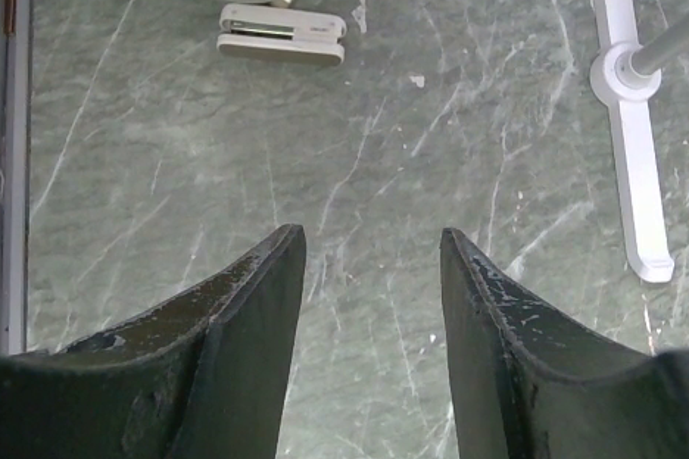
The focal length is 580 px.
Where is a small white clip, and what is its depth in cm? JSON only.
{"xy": [256, 33], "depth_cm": 48.1}
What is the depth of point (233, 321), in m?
0.096
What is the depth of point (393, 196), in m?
0.494
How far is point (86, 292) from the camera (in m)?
0.446
